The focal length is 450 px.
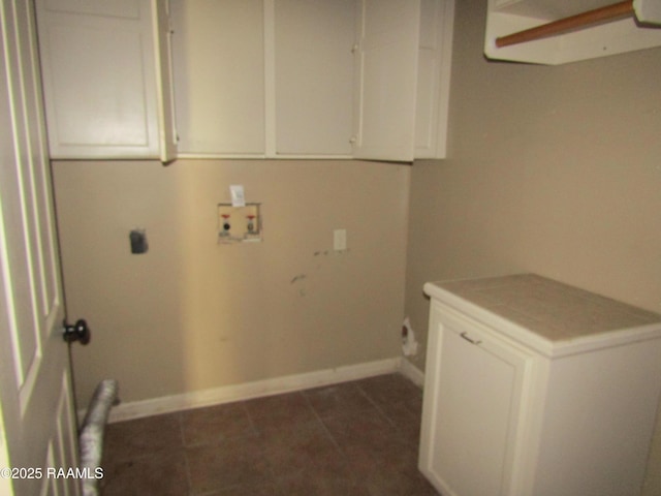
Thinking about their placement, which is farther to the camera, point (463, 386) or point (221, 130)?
point (221, 130)

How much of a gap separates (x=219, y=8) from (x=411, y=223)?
1544 mm

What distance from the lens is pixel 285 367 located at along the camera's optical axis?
8.91ft

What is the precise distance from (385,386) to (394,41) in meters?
1.94

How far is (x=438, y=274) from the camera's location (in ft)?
8.43

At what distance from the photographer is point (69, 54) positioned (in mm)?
1806

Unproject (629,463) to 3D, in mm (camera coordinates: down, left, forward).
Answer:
(719, -998, 1519)

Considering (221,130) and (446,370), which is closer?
(446,370)

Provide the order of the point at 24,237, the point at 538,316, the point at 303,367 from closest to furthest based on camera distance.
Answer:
the point at 24,237 < the point at 538,316 < the point at 303,367

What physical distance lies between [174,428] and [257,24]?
6.84 ft

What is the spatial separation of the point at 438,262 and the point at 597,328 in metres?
1.23

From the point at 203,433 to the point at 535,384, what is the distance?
5.56 feet

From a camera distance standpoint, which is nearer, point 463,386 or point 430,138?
point 463,386

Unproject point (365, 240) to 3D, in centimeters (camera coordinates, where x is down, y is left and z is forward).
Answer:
(-5, -21, 275)

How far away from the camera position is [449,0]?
88.4 inches

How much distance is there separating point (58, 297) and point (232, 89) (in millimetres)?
1365

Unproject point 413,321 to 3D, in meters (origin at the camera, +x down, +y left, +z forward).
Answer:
(0.46, -0.52, 2.83)

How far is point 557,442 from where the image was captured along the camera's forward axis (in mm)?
1386

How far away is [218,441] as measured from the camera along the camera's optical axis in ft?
7.47

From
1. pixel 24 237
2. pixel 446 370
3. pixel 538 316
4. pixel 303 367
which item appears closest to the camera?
pixel 24 237

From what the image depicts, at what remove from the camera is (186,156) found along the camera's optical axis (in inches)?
87.4

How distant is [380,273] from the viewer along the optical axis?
2.83 metres

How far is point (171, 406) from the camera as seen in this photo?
252 cm
